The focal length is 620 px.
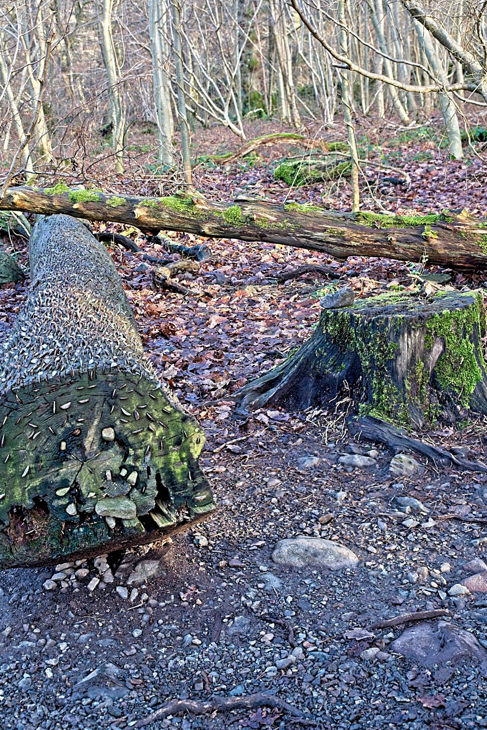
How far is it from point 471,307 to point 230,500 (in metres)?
2.03

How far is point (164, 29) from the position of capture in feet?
44.3

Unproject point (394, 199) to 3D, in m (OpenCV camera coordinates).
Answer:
(2.75, -3.00, 11.32)

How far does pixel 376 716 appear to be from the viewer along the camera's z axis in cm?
218

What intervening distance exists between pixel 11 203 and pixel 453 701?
303 inches

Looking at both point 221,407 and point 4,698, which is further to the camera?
point 221,407

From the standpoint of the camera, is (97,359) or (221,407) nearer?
(97,359)

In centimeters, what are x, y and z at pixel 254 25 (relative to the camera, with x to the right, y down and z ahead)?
(39, -1188, 2174)

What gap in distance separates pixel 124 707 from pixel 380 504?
1778mm

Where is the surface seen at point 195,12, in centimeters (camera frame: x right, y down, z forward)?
(-124, -899, 1582)

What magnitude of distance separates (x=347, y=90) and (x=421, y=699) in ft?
32.2

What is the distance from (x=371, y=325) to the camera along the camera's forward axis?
4154mm

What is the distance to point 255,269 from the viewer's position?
8.41 meters

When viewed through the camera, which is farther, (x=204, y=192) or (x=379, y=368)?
(x=204, y=192)

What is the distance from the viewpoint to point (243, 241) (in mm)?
9046

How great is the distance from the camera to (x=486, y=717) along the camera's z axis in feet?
6.95

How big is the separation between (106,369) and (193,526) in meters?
1.01

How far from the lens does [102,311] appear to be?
13.2ft

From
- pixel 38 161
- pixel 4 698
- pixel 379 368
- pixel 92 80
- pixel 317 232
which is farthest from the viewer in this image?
pixel 92 80

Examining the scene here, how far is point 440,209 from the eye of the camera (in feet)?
33.5

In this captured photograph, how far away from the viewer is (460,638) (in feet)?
8.10

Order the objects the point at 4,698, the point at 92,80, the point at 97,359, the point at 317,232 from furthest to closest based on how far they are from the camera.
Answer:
the point at 92,80 > the point at 317,232 > the point at 97,359 > the point at 4,698

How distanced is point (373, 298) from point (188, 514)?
2.39 m
